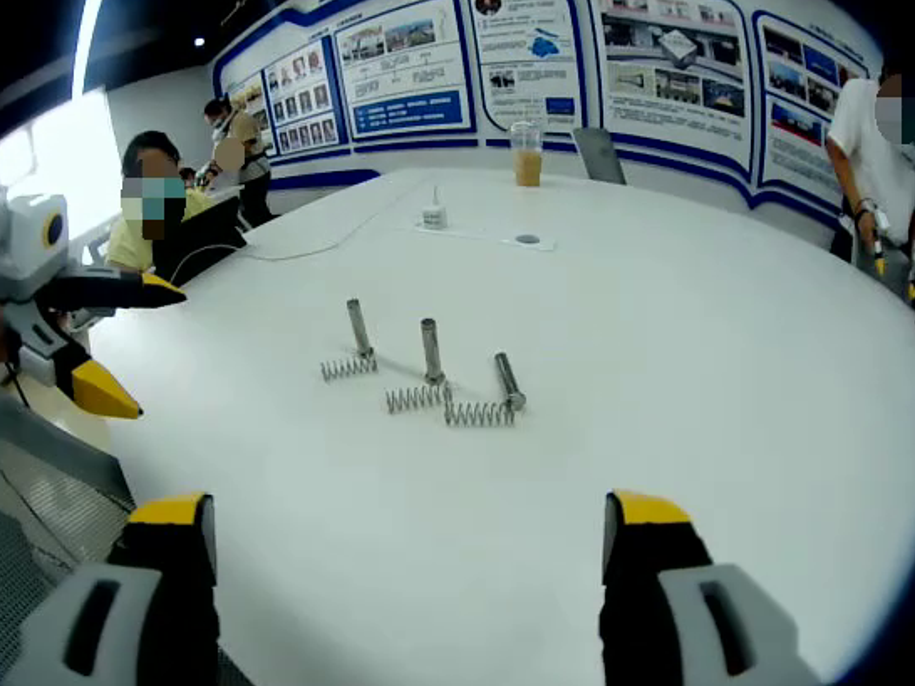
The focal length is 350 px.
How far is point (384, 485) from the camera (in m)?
0.219
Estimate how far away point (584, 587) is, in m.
0.138
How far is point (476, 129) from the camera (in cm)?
208.3
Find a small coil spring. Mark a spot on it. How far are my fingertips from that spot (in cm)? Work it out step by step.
Where the fingertips would meet: at (422, 493), depth: about 12.5 cm
Small coil spring: at (475, 413), depth: about 25.5 cm
Ahead = object depth - fingertip depth = 25.5 - 12.5 = 13.0 cm
Right of the fingertips: about 4.3 cm
Down from the fingertips: about -0.2 cm
Straight-line distance = sqrt(ahead^2 + right^2 + down^2) = sqrt(13.0^2 + 4.3^2 + (-0.2)^2) = 13.7 cm
